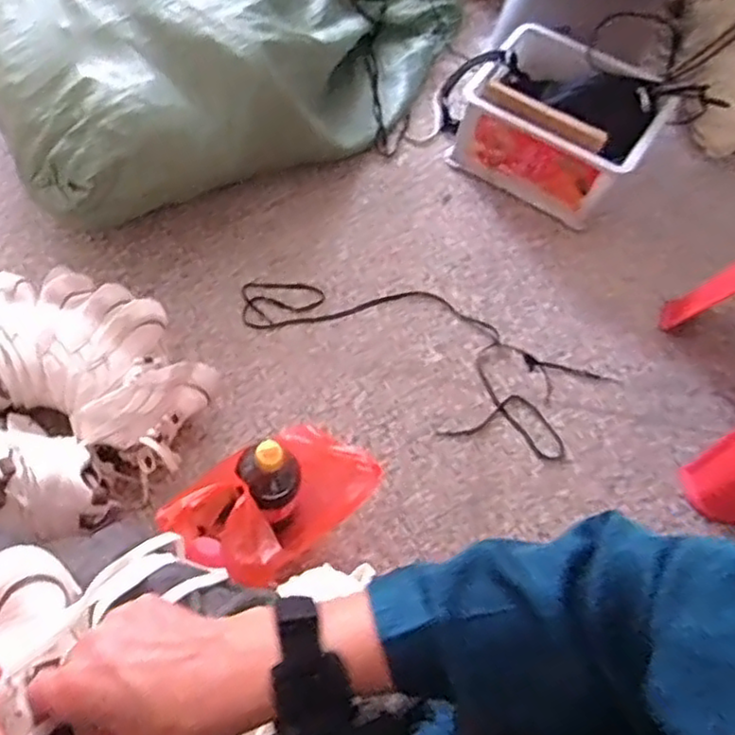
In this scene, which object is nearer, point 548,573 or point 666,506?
point 548,573

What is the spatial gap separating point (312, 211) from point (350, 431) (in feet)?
1.322

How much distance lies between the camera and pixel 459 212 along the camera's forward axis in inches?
46.92

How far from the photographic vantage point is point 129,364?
845 mm

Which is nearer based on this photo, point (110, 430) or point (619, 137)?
point (110, 430)

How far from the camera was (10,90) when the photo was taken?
88.4 cm

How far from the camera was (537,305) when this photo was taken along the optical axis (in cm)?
114.0

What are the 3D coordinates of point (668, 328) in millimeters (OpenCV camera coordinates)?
(449, -63, 1137)

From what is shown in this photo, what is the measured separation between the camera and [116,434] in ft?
2.665

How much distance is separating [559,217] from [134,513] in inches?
33.31

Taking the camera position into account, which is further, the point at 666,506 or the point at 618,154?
the point at 618,154

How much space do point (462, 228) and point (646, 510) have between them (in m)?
0.513

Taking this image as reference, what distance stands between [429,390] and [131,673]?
2.507 feet

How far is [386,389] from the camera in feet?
3.389

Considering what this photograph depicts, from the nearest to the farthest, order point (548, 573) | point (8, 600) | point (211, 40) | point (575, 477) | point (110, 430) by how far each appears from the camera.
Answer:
point (548, 573), point (8, 600), point (110, 430), point (211, 40), point (575, 477)

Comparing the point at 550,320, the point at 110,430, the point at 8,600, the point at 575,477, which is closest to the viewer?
the point at 8,600

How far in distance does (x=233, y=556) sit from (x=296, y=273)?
0.531m

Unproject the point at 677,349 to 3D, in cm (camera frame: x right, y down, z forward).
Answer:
(46.3, -3.0, 114.0)

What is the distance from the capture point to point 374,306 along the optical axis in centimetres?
108.8

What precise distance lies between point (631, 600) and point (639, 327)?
91.7 centimetres

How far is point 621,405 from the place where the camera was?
3.550ft

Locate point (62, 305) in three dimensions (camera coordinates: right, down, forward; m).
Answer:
(-0.429, -0.088, 0.876)

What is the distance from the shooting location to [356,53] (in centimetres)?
128.9
